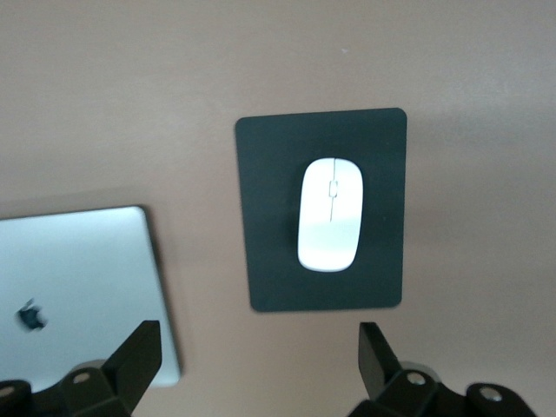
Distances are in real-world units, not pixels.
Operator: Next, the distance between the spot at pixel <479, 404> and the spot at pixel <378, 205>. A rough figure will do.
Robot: Somewhere around 0.26 m.
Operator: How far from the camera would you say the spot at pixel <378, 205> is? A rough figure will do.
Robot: Its depth is about 0.34 m.
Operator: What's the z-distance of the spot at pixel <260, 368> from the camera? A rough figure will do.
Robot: Roughly 0.39 m from the viewpoint.
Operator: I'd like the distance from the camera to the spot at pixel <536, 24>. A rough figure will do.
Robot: 0.30 m.
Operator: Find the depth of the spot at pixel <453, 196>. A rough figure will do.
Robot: I'd estimate 0.34 m.
